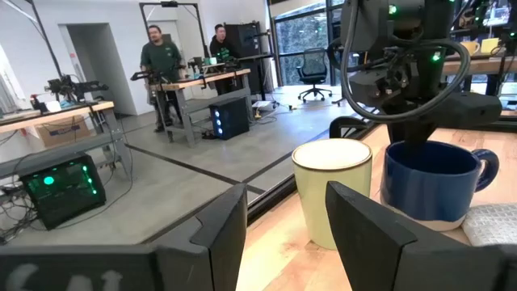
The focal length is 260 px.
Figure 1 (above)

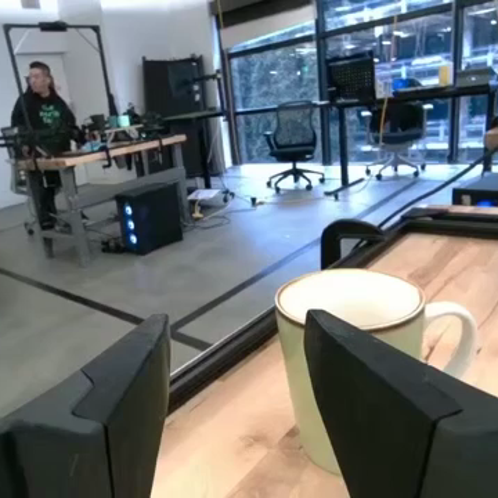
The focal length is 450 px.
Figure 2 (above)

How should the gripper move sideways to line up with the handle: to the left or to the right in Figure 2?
right
